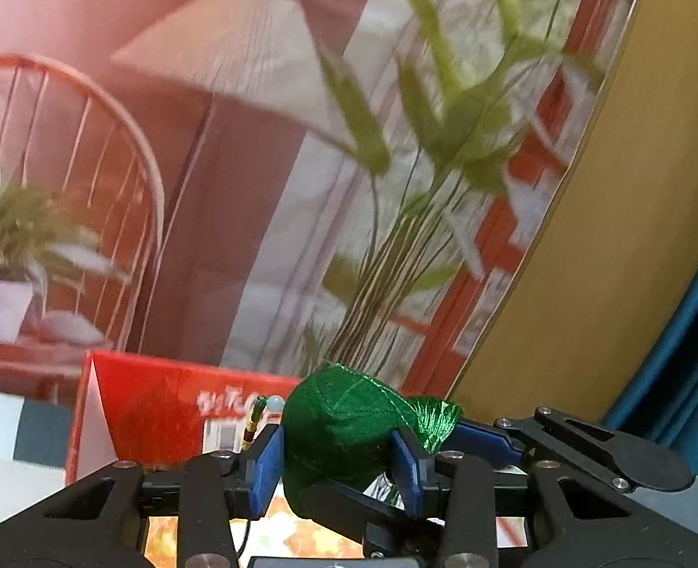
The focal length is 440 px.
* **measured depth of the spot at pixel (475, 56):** 17.9 in.
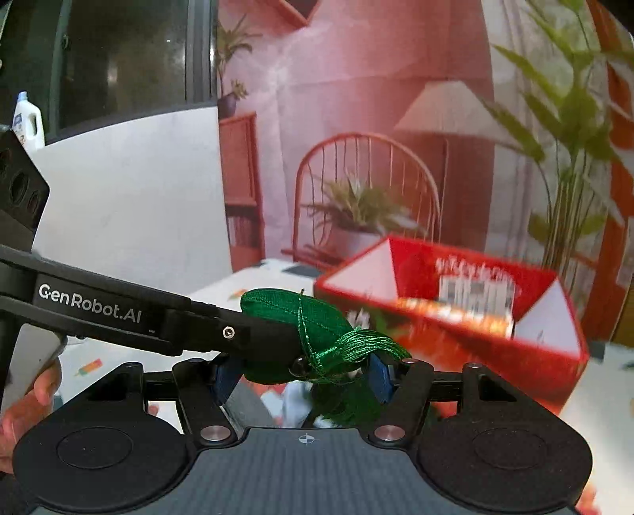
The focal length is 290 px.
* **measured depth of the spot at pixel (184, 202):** 45.1 in.
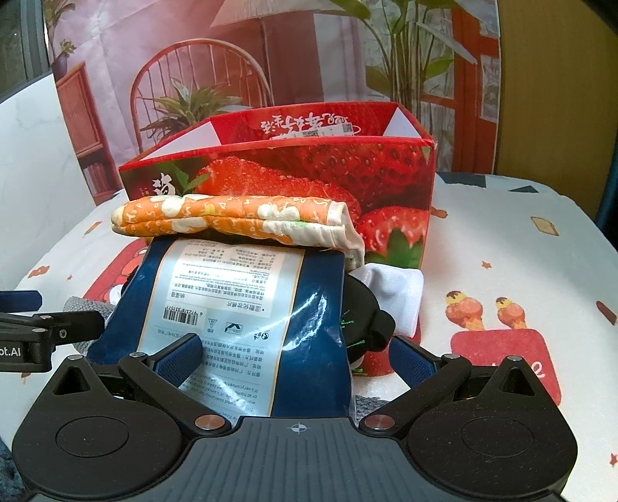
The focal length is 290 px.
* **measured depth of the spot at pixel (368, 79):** 19.6 in.
